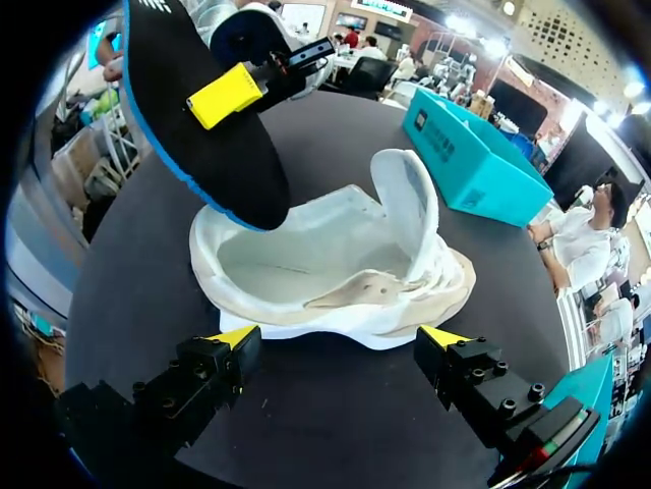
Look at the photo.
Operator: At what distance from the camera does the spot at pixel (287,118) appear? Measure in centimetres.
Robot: Approx. 44 centimetres
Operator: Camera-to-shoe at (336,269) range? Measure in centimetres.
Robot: Approx. 18 centimetres
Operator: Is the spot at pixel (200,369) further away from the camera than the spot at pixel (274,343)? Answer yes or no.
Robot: No
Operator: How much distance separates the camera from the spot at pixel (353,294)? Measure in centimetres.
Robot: Approx. 12 centimetres
